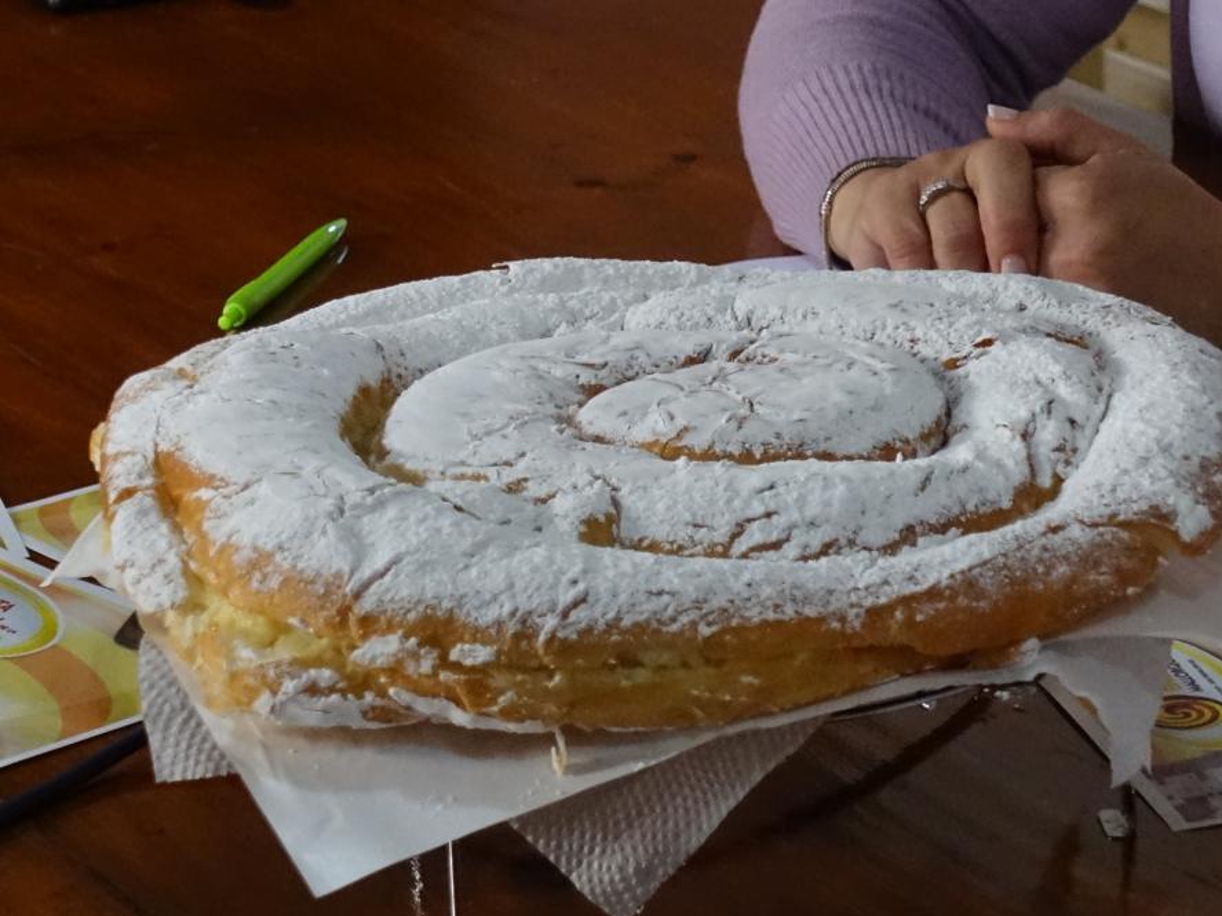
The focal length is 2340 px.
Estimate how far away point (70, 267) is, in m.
0.941
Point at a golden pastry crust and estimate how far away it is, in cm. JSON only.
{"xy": [630, 508], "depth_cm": 63.9}
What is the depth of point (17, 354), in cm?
87.9
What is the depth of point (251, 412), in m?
0.665
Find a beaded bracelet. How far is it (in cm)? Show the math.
Location: (834, 194)
Endpoints: (823, 258), (871, 157)
Apparent size = sqrt((871 - 823)**2 + (258 - 157)**2) = 112 px
True size ~ 4.6 cm
Distance from the camera = focal length * true size / apparent size = 2340 * 4.6 / 112 = 96.1 cm
